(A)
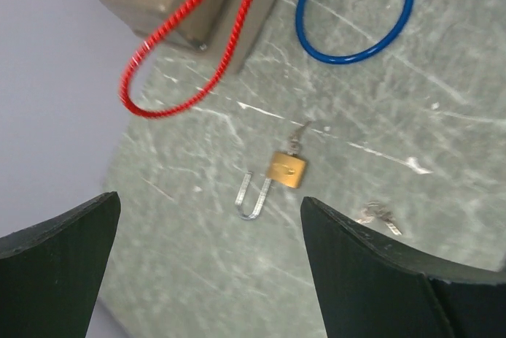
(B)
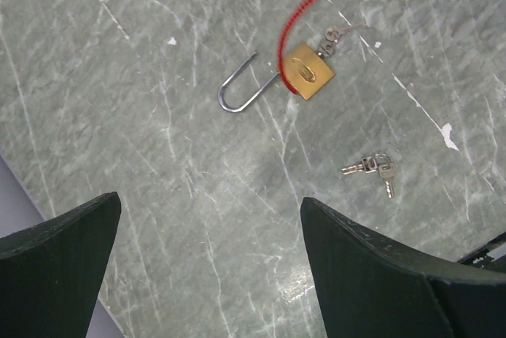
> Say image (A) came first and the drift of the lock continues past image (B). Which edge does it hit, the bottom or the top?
the top
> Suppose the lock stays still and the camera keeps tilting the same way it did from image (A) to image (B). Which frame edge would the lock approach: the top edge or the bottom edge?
the top edge
